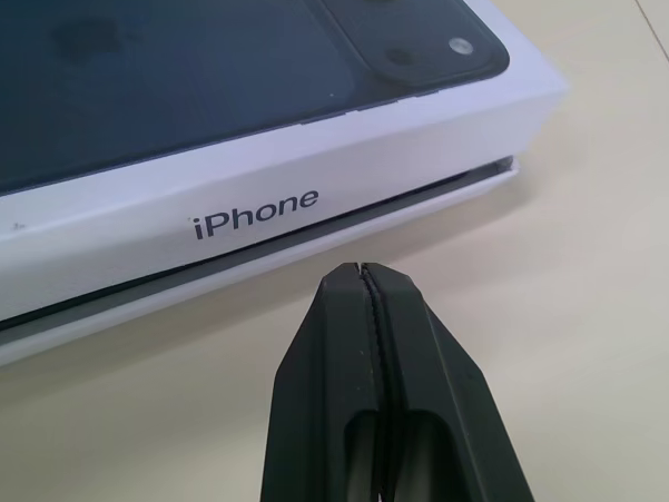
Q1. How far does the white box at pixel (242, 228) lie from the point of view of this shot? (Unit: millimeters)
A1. Approximately 109 millimeters.

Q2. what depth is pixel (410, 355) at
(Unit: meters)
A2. The depth is 0.06 meters.

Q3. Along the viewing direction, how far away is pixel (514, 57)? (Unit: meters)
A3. 0.13 meters.

